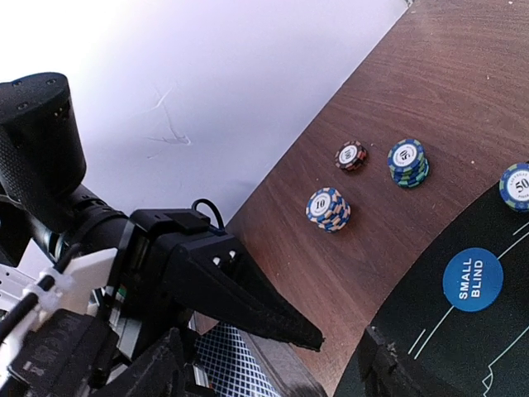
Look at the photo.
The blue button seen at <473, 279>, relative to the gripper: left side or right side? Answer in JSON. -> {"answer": "right"}
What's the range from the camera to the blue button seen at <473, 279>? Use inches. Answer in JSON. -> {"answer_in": 6.3}
